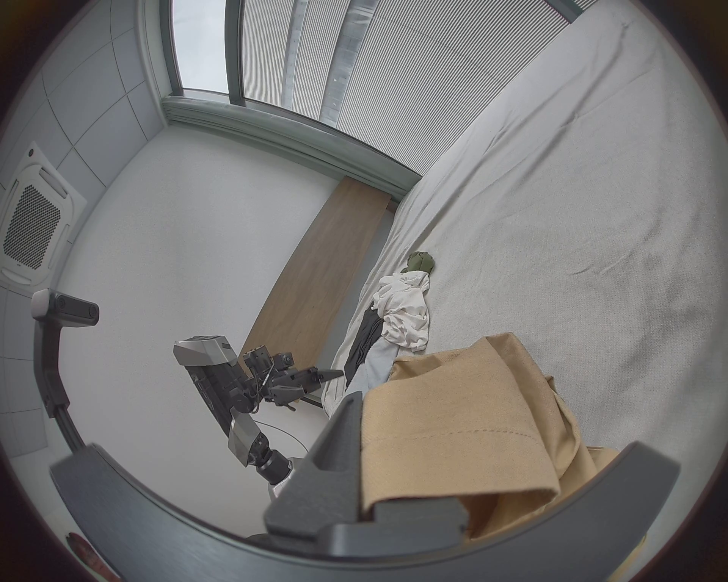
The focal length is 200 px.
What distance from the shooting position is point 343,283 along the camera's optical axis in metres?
1.150

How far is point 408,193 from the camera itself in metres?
1.264

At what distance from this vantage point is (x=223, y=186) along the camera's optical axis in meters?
1.127

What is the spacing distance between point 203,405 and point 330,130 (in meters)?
1.929

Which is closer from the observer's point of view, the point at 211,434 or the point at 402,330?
the point at 402,330

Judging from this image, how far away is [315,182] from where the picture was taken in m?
1.368

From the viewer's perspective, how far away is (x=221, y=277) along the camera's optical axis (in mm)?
1013

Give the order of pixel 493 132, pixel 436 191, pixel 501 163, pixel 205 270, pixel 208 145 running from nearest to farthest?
pixel 501 163
pixel 493 132
pixel 436 191
pixel 205 270
pixel 208 145

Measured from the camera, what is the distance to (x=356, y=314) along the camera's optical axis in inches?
41.16

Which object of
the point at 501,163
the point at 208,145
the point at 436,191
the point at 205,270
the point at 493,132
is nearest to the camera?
the point at 501,163

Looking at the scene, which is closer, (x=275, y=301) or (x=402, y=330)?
(x=402, y=330)

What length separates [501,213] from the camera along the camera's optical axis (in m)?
0.327

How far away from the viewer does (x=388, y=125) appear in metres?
1.004

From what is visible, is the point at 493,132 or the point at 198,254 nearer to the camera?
the point at 493,132

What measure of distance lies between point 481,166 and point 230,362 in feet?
2.712

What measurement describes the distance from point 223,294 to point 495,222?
4.186 ft

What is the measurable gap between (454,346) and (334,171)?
1487 mm

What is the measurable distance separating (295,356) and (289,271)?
47.9cm

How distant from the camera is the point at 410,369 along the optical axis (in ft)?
1.014

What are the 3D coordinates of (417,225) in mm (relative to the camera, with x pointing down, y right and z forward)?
(-283, 229, 790)

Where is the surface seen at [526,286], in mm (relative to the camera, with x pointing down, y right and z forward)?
(-8, 229, 225)

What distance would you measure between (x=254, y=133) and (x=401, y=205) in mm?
1259

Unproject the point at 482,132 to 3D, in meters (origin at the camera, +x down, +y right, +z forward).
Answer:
(-0.598, 0.448, 0.532)
